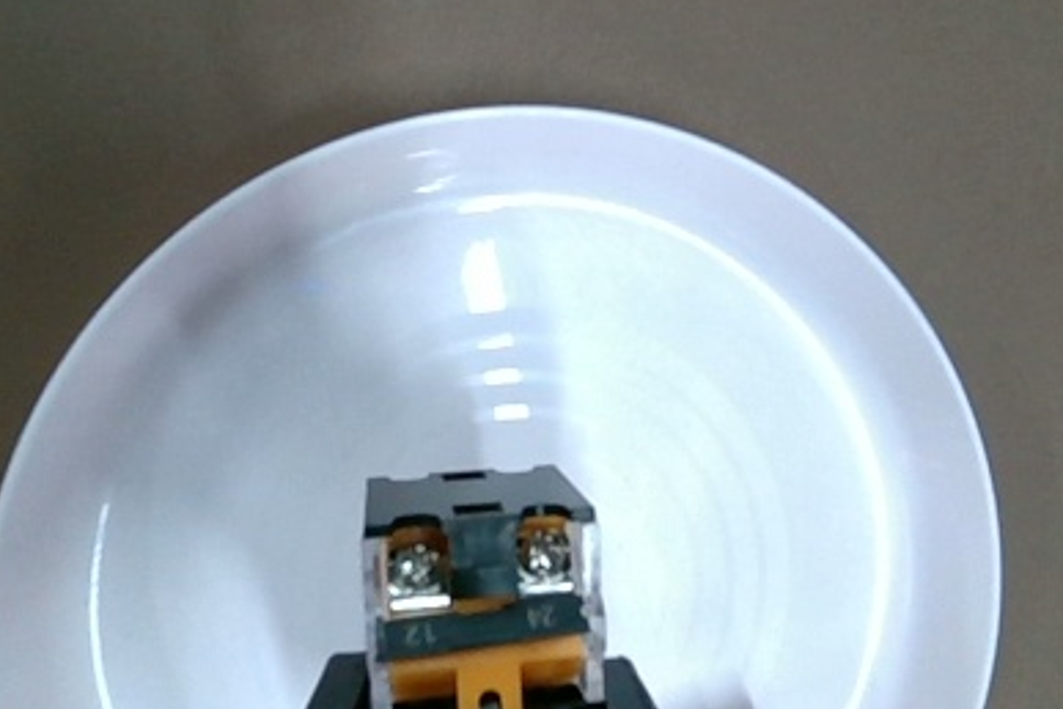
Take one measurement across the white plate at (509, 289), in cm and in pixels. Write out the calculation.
True span ~ 17.4 cm
Edges: (7, 479), (982, 457)
Span in pixels = sqrt((982 - 7)**2 + (479 - 457)**2) = 975 px
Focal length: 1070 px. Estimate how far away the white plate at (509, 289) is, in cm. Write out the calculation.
Distance = focal length * true span / span in pixels = 1070 * 17.4 / 975 = 19.1 cm
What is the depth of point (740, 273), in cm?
20.0
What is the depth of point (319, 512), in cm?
19.1
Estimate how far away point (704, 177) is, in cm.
19.0
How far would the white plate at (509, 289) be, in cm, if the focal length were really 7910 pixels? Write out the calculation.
Distance = focal length * true span / span in pixels = 7910 * 17.4 / 975 = 141.2 cm
